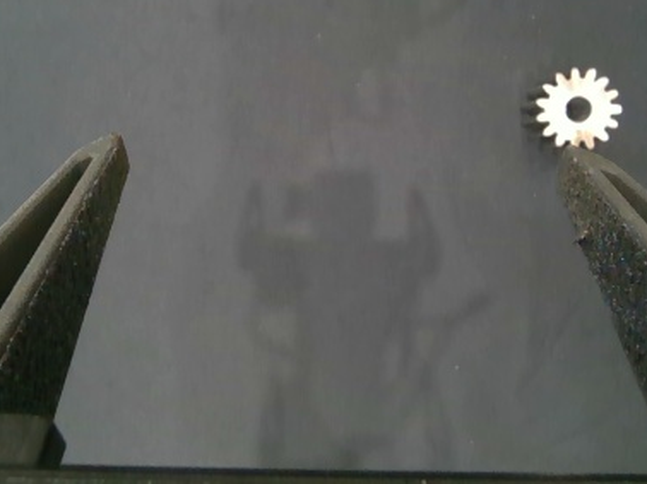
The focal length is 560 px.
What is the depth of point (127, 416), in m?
0.40
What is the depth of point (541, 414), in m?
0.38
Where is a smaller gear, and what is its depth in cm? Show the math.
Location: (579, 108)
Edge pixels: (540, 108), (620, 108)
Apparent size = 620 − 540 = 80 px
True size ≈ 4.8 cm
Depth = focal length × true size / apparent size = 560 × 4.8 / 80 = 33.6 cm
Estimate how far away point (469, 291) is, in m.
0.38
